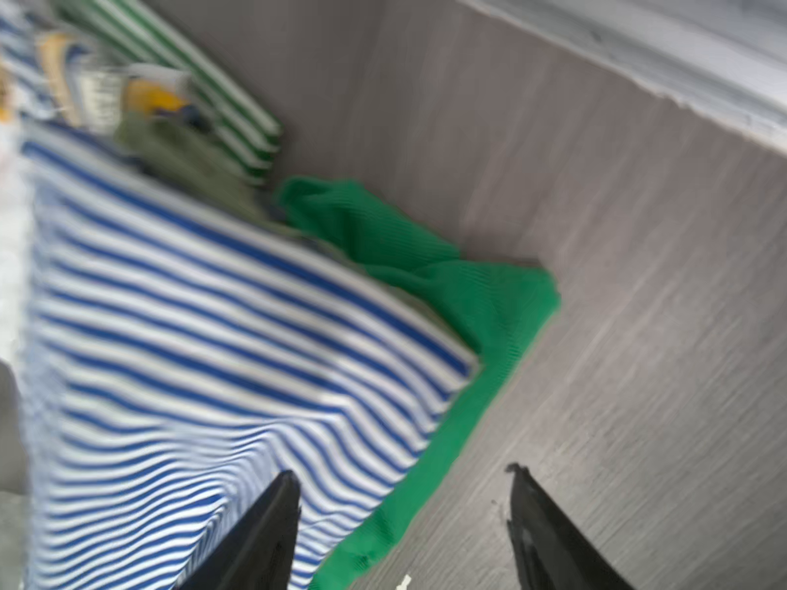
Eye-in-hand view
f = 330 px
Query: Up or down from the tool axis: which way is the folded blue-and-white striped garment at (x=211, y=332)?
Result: up
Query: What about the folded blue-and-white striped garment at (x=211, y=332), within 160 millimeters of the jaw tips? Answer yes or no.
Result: yes
